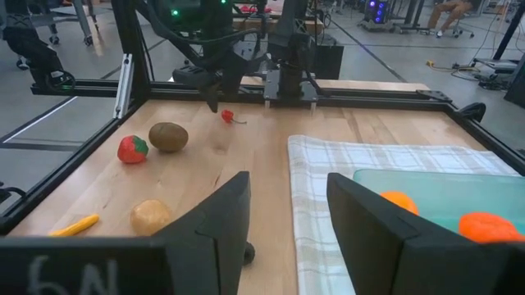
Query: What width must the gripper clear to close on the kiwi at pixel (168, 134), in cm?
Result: 6.4 cm
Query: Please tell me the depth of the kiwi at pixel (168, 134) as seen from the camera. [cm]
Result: 43.9 cm
